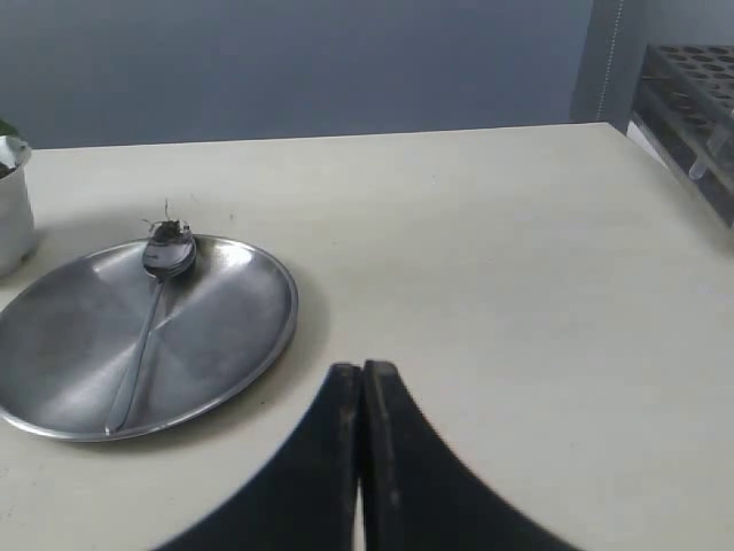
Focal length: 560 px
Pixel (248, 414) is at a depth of 339 millimeters.
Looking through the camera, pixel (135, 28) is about 794 millimeters away.
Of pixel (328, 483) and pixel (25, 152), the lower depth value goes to pixel (328, 483).
